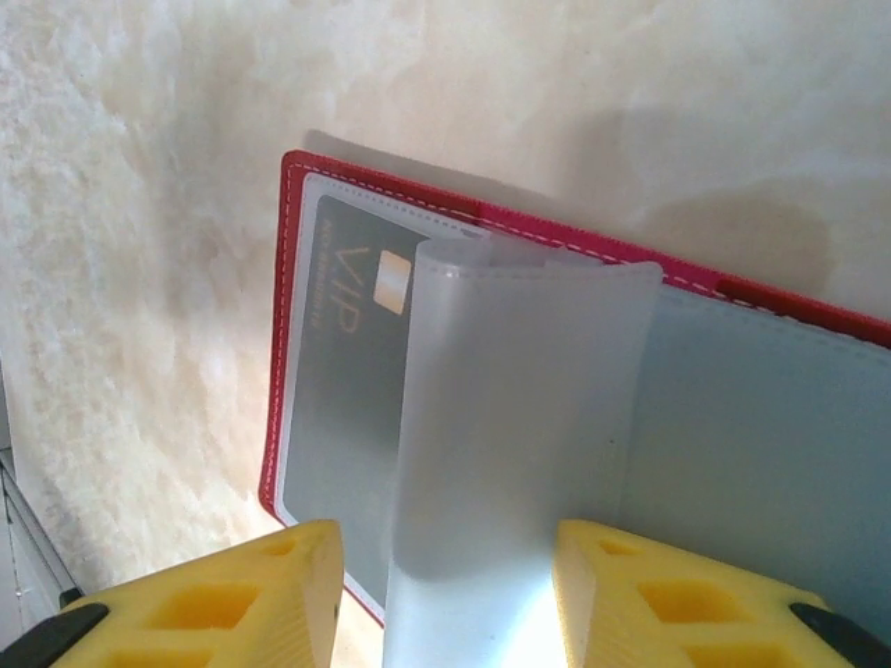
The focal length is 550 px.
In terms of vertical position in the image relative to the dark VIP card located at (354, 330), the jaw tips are further down.
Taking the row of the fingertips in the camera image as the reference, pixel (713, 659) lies below it.
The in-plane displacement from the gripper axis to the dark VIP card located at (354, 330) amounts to 0.8 inches left and 0.8 inches up.
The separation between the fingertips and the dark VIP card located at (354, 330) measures 2.0 inches.
